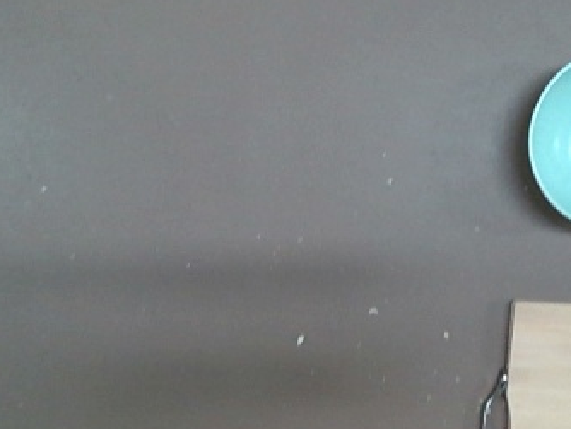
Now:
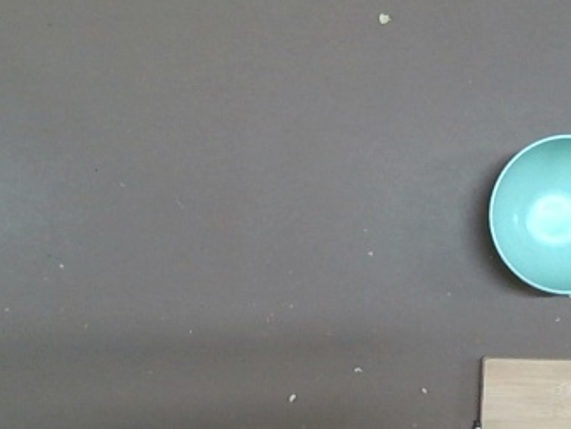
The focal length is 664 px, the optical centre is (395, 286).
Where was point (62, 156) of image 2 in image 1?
[40, 62]
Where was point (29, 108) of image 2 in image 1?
[1, 5]
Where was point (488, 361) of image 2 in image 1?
[518, 305]
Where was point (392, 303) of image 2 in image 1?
[413, 237]
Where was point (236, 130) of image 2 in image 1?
[238, 35]
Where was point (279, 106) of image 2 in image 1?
[288, 7]
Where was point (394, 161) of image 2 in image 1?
[419, 74]
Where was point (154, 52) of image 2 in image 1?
out of view
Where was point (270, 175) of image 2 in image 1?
[278, 88]
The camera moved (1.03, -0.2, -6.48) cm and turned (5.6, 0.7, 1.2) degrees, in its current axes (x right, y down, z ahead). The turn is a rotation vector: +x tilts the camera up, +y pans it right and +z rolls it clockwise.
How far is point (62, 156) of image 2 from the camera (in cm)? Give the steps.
Same point in image 1: (40, 62)
Lens distortion: small
Without the rotation = (40, 62) rotated by (-5.6, -0.7, -1.2) degrees = (35, 138)
Disparity in x = 35 - 62 = -27 px
Pixels from centre = 35 - 395 = -360 px
Depth = (focal length · move right - pixels from centre · move ahead) / disparity = (664 · 1.03 - (-360) · (-6.48)) / (-27) = (683.92 - 2332.8) / (-27) = -1648.88 / (-27) = 61.1 cm
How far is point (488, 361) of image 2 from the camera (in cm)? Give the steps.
Same point in image 1: (518, 305)
Lens distortion: small
Without the rotation = (518, 305) rotated by (-5.6, -0.7, -1.2) degrees = (512, 368)
Disparity in x = 512 - 488 = 24 px
Pixels from centre = 512 - 395 = 117 px
Depth = (focal length · move right - pixels from centre · move ahead) / disparity = (664 · 1.03 - 117 · (-6.48)) / 24 = (683.92 - (-758.16)) / 24 = 1442.08 / 24 = 60.1 cm
